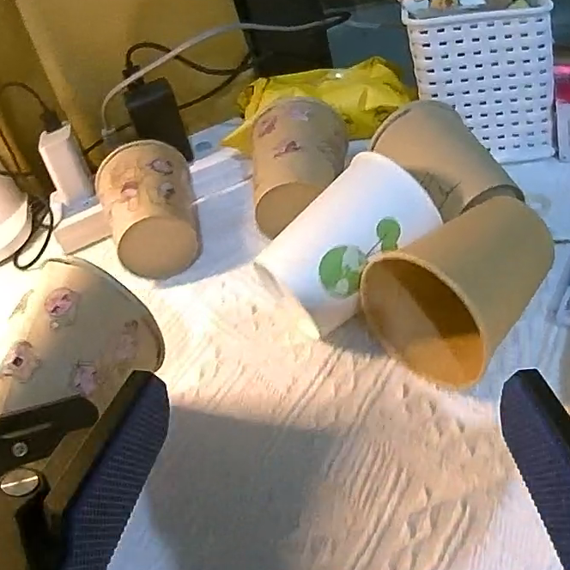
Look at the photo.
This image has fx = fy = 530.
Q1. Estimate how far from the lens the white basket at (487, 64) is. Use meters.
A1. 0.325 m.

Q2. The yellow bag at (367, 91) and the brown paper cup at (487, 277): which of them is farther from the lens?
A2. The yellow bag is further.

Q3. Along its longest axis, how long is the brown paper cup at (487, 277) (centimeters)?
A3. Best guess, 9.5 cm.

